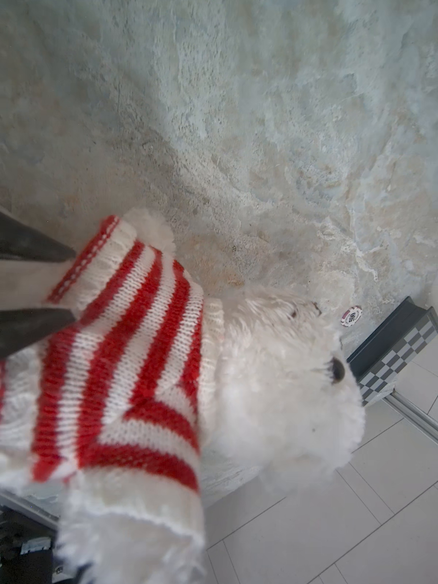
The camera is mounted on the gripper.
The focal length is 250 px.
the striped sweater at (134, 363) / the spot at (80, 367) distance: 1.8 cm.
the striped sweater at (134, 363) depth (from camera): 9.4 cm.
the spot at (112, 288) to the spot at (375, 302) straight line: 44.3 cm.
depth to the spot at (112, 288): 10.6 cm.
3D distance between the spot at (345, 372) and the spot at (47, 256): 15.8 cm.
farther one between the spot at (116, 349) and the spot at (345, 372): The spot at (345, 372).
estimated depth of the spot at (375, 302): 43.7 cm.
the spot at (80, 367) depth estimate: 8.6 cm.
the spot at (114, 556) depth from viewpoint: 7.6 cm.
